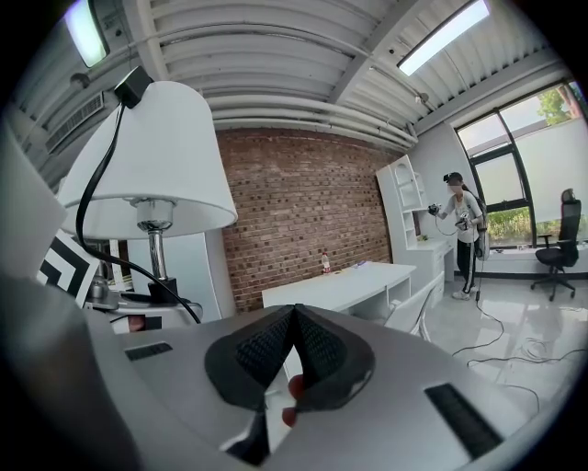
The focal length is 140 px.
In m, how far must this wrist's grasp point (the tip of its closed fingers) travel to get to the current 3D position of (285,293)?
0.97

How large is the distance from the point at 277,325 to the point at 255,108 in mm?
1792

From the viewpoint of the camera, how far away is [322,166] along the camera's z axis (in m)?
1.58

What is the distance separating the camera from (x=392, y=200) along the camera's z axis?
1618 mm

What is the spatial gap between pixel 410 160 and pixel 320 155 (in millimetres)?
2184

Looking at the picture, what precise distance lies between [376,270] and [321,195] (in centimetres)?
97.7

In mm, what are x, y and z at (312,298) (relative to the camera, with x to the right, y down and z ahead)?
(117, 406, 850)

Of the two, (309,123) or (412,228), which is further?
(412,228)

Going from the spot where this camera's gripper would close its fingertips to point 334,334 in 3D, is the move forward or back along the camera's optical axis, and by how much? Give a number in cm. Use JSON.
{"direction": "back", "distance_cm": 4.5}

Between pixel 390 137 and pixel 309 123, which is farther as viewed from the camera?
pixel 390 137

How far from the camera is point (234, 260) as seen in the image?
1.23 meters

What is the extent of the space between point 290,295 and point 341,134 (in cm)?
219.3

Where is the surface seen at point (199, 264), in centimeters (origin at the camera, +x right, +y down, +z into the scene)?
(-49.0, 14.9, 63.0)

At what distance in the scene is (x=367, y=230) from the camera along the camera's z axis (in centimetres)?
170.7

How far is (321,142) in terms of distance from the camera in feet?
5.31

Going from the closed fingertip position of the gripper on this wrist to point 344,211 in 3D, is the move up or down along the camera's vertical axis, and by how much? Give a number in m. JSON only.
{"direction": "up", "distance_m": 0.351}

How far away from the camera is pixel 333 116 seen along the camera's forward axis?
4.567 feet

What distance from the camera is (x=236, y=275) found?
48.31 inches

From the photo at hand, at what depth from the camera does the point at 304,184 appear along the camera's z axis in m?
1.49

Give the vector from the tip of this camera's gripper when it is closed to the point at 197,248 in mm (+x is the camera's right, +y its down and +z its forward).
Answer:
(-492, 15, 525)

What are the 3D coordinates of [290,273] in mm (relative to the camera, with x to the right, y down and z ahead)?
(-40, 384, 1374)

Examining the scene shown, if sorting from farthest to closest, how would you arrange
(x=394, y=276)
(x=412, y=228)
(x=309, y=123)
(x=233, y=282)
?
(x=412, y=228) > (x=309, y=123) > (x=233, y=282) > (x=394, y=276)

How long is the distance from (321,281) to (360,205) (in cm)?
114.9

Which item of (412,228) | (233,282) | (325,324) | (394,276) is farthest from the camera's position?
(412,228)

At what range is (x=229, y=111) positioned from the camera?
1.06m

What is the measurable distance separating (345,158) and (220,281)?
2009 millimetres

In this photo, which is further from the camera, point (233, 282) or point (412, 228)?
point (412, 228)
